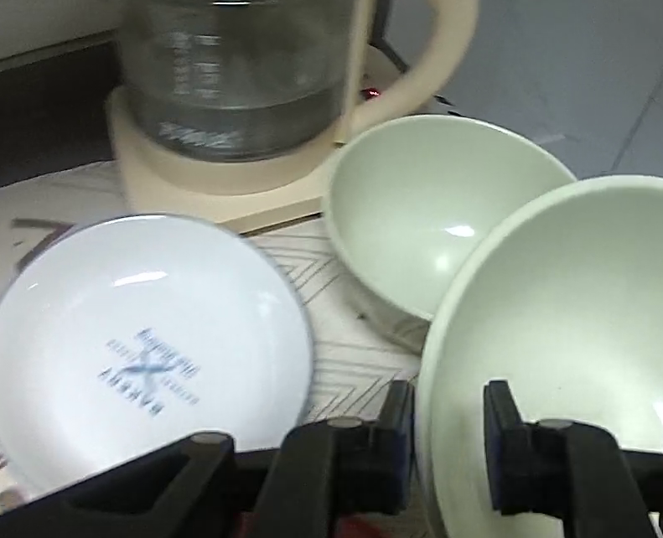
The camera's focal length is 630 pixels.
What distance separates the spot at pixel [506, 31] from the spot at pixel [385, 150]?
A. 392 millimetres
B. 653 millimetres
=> A. 392 millimetres
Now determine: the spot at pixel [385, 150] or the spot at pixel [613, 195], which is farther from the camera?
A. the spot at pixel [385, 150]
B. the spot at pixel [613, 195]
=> A. the spot at pixel [385, 150]
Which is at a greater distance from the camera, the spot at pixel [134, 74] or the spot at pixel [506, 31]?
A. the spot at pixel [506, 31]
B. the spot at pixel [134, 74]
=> A. the spot at pixel [506, 31]
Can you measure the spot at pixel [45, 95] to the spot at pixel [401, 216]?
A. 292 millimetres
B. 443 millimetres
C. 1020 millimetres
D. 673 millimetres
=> A. 292 millimetres
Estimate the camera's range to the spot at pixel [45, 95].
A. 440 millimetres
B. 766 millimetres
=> A. 440 millimetres
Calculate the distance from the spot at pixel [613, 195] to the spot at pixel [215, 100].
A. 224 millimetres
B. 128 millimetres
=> A. 224 millimetres
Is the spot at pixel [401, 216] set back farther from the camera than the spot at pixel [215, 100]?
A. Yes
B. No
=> A. Yes
